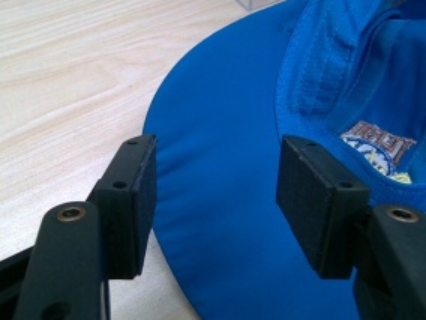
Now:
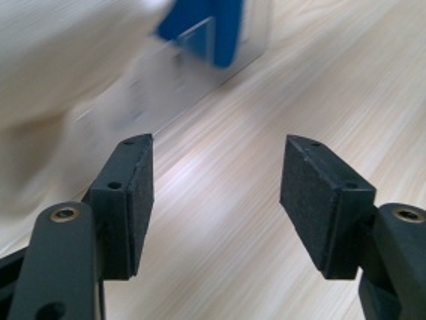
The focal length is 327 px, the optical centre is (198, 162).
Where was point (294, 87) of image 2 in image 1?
out of view
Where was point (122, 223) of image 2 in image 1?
on the gripper
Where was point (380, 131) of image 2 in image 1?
out of view
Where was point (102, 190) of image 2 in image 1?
on the gripper
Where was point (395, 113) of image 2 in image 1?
out of view
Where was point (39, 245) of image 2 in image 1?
on the gripper
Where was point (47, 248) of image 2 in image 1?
on the gripper
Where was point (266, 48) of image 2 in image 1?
out of view
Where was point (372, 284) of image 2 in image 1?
on the gripper
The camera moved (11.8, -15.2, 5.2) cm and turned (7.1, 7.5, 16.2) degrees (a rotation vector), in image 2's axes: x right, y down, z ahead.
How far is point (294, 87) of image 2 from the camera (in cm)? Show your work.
Match in image 1: out of view, so can't triangulate
Estimated depth ≈ 28.0 cm
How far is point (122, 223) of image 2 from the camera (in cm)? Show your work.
Match in image 1: it moves with the camera, so can't triangulate
Estimated depth ≈ 8.1 cm
